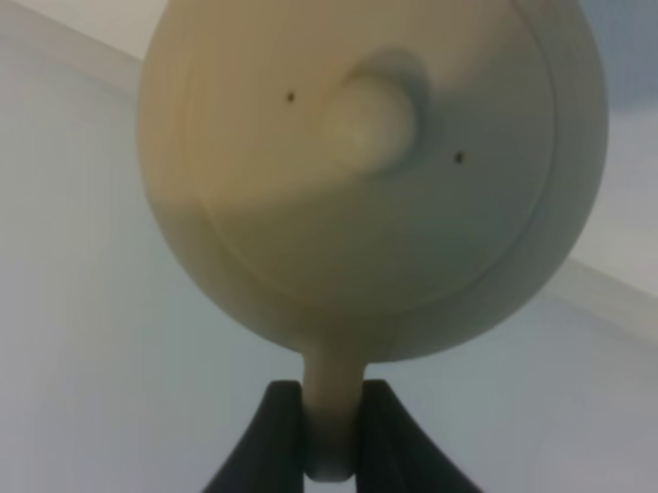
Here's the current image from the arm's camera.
> What's the depth to pixel [366, 281]? (Unit: millimeters)
113
> What's the depth to pixel [341, 47]? (Unit: millimeters)
105
> What's the depth to pixel [116, 330]? (Unit: millimeters)
321
> What's the depth to pixel [68, 400]? (Unit: millimeters)
329
> What's the depth to pixel [351, 379]? (Unit: millimeters)
113
> What's the depth to pixel [533, 159]? (Unit: millimeters)
113
